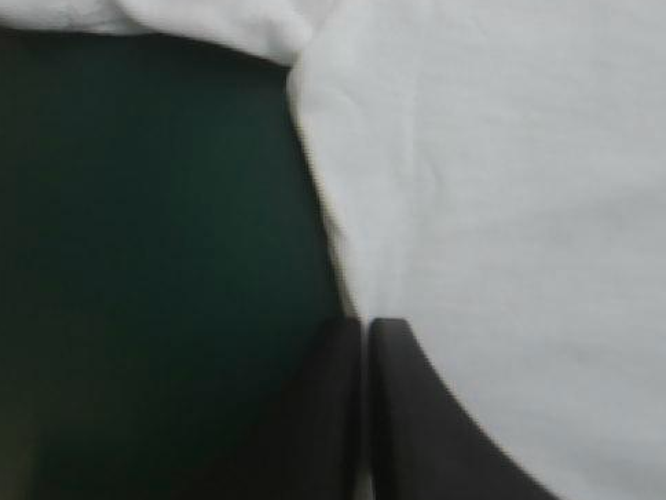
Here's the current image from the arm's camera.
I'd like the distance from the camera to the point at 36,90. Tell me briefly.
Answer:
The camera is 4.7 inches from the point at 36,90.
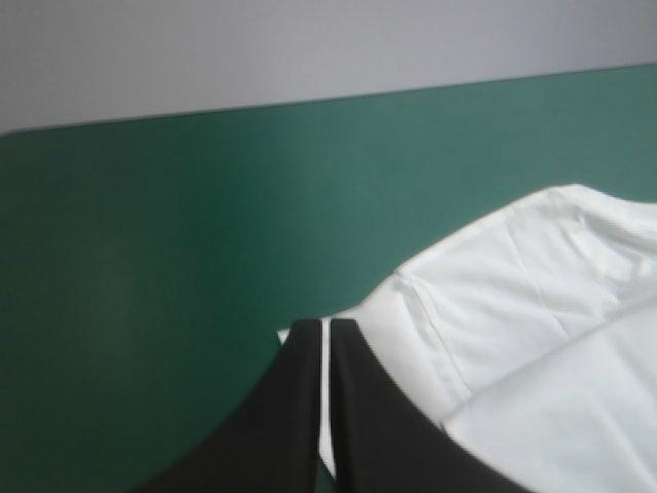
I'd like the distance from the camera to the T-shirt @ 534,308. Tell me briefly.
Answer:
The camera is 16.5 inches from the T-shirt @ 534,308.
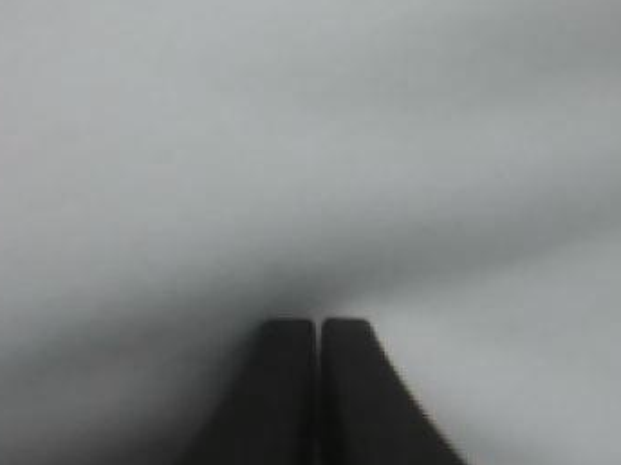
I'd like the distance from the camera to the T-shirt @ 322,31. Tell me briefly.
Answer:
The camera is 4.7 inches from the T-shirt @ 322,31.
